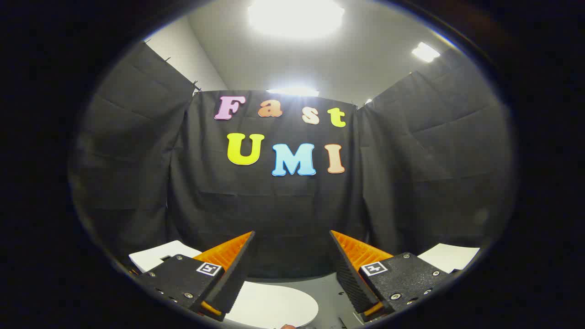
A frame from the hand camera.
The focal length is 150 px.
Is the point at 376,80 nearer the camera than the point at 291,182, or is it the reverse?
the point at 291,182

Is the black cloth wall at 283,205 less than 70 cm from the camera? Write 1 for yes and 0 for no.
0

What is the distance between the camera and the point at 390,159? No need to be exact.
99 cm

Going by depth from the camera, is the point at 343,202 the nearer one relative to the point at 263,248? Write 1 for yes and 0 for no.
0

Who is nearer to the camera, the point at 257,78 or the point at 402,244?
the point at 402,244

